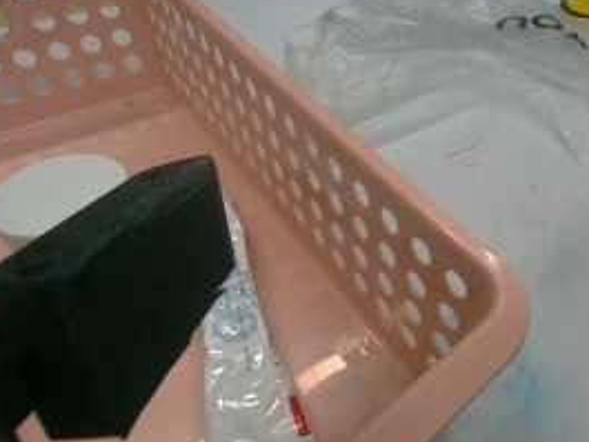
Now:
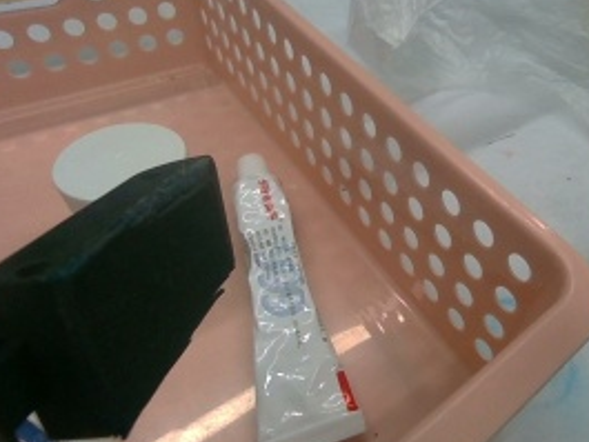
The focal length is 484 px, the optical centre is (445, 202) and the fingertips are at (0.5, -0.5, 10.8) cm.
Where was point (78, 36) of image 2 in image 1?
[30, 67]
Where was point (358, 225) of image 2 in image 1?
[314, 245]
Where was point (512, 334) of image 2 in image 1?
[452, 347]
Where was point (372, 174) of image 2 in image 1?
[319, 194]
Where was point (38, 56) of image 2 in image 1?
out of view
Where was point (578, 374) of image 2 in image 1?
[538, 385]
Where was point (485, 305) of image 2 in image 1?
[431, 322]
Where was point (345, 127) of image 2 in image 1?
[292, 149]
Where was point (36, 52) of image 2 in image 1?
out of view
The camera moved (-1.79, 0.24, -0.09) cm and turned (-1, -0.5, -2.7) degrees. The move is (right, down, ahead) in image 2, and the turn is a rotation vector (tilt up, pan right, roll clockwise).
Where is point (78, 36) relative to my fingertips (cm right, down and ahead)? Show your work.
In image 1: (30, 67)
Lens distortion: small
Without the rotation = (30, 67) rotated by (1, 0.5, 2.7) degrees = (42, 40)
Shift in x = 42 - 78 = -36 px
Pixels from centre = 42 - 445 = -403 px
Depth = (focal length * move right - pixels from centre * move ahead) / shift = (484 * (-1.79) - (-403) * (-0.09)) / (-36) = (-866.36 - 36.27) / (-36) = -902.63 / (-36) = 25.1 cm
Right of the camera ≈ -19.2 cm
Down from the camera ≈ -8.7 cm
From the fingertips = (right, down, depth) - fingertips = (-19.2, -8.7, 25.1) - (0.5, -0.5, 10.8) = (-19.7, -8.2, 14.3) cm
Between the fingers? no
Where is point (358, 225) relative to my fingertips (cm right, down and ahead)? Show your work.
In image 1: (314, 245)
Lens distortion: small
Without the rotation = (314, 245) rotated by (1, 0.5, 2.7) degrees = (317, 230)
Shift in x = 317 - 358 = -41 px
Pixels from centre = 317 - 445 = -128 px
Depth = (focal length * move right - pixels from centre * move ahead) / shift = (484 * (-1.79) - (-128) * (-0.09)) / (-41) = (-866.36 - 11.52) / (-41) = -877.88 / (-41) = 21.4 cm
Right of the camera = (x - centre x) * depth / focal length = (358 - 445) * 21.4 / 484 = -3.8 cm
Down from the camera = (y - centre y) * depth / focal length = (225 - 202) * 21.4 / 484 = 1.0 cm
From the fingertips = (right, down, depth) - fingertips = (-3.8, 1.0, 21.4) - (0.5, -0.5, 10.8) = (-4.3, 1.5, 10.6) cm
Between the fingers? no
